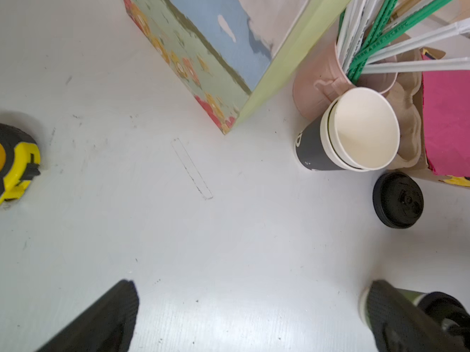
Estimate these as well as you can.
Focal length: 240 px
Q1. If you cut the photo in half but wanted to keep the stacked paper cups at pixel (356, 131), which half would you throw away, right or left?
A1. left

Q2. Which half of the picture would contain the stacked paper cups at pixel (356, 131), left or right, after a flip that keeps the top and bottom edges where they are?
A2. left

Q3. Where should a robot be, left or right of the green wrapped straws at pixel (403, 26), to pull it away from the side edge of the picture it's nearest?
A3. left

